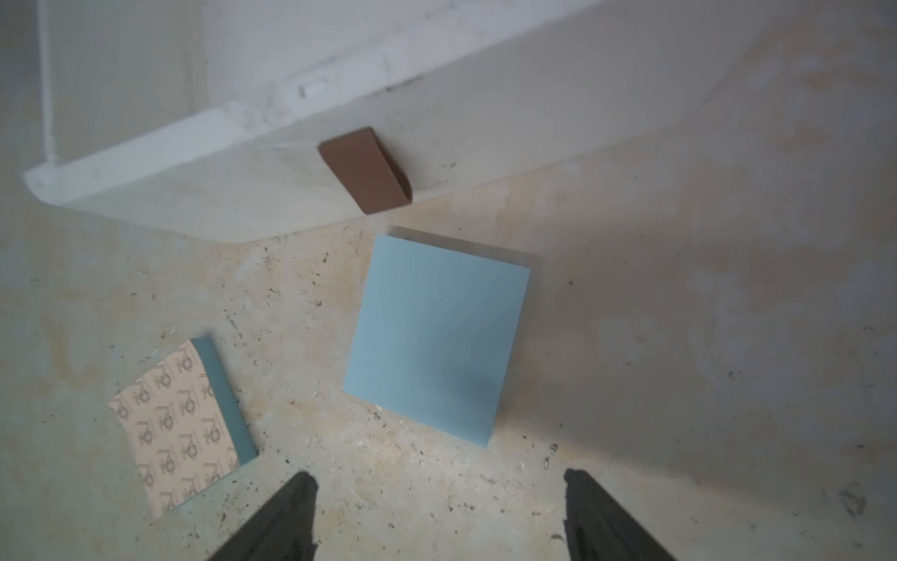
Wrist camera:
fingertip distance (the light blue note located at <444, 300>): 3 in
